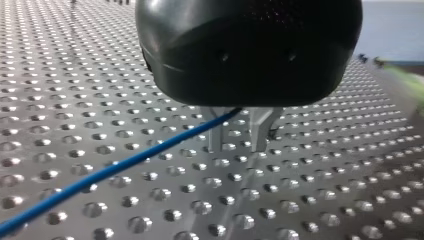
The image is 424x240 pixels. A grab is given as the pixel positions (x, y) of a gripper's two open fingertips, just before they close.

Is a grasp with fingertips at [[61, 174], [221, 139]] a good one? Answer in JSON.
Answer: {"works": true}

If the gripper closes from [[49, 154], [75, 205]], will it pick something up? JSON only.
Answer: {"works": false, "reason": "slips"}

